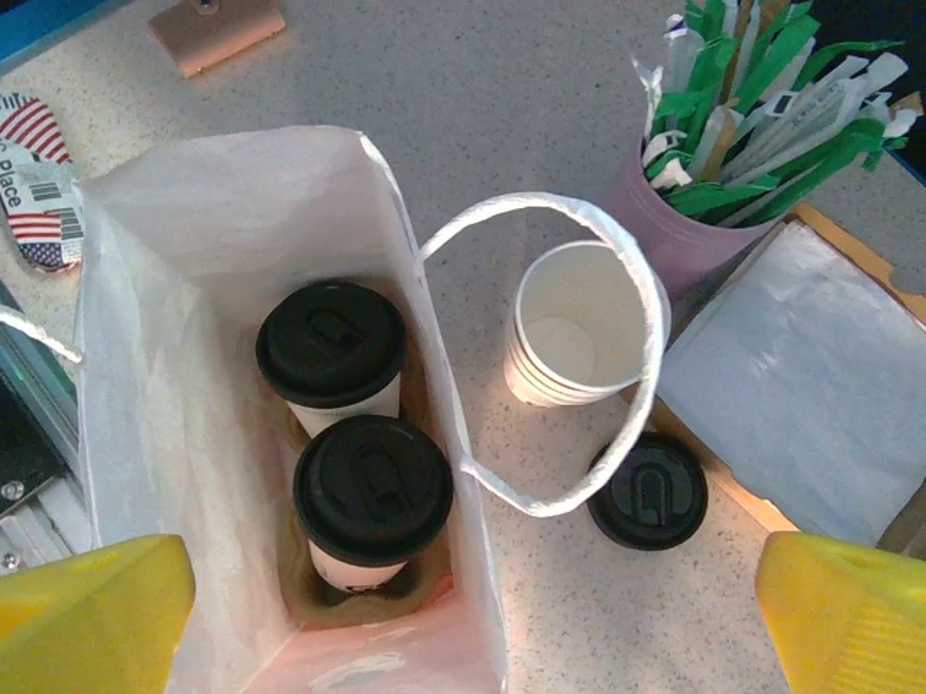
Would the left-right distance between the takeout coffee at pixel (372, 499) and the nested cups at pixel (579, 326) start shrinking if the takeout coffee at pixel (372, 499) rolled toward the right of the picture?

Yes.

If the arm on the image's left takes whichever of the two is further left, which does it take, the takeout coffee at pixel (372, 499) or the nested cups at pixel (579, 326)?

The takeout coffee.

